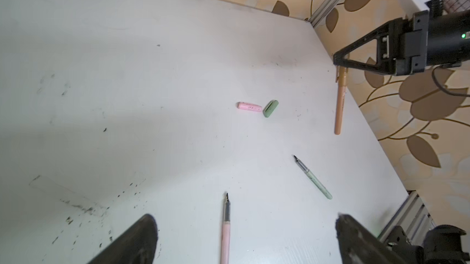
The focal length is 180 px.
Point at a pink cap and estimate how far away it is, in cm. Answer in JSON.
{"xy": [247, 106], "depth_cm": 40.7}
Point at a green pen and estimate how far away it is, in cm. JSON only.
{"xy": [309, 173], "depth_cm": 41.5}
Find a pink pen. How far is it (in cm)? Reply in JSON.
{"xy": [225, 243], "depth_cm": 27.6}
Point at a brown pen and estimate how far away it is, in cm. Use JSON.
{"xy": [342, 72], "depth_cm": 29.7}
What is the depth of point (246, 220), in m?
0.311
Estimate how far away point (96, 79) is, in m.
0.291
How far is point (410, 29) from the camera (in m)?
0.223
